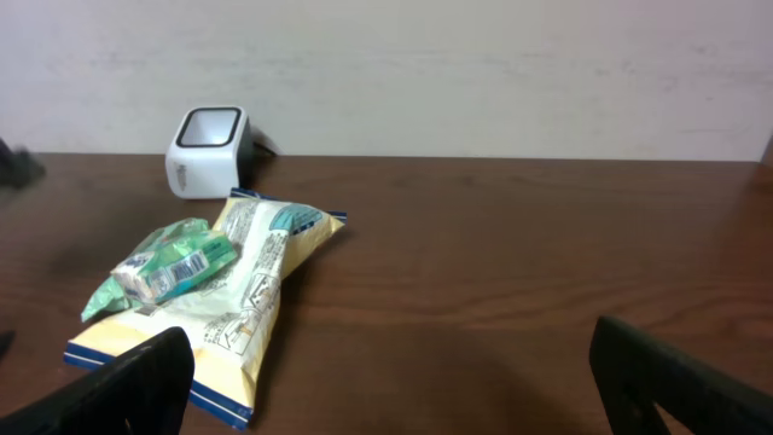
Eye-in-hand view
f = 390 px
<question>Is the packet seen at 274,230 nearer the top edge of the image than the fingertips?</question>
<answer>yes</answer>
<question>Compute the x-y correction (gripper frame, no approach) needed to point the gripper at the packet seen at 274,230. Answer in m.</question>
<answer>0.092 metres left, then 0.075 metres down</answer>
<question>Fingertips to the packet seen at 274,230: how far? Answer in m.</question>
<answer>0.250 metres</answer>
